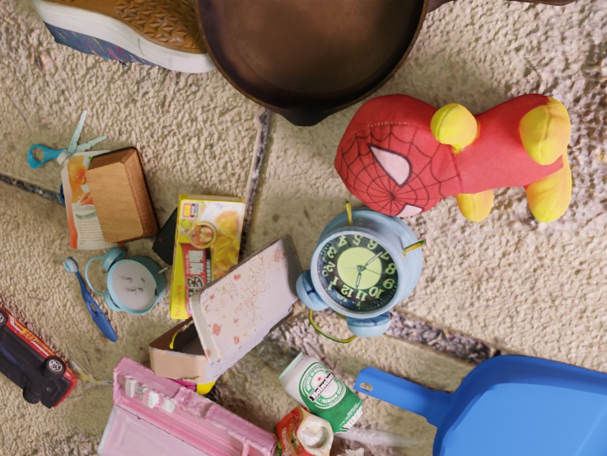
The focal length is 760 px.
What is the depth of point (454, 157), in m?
0.66
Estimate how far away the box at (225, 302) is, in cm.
81.4
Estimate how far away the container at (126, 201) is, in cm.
90.9
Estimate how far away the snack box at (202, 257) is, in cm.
89.4
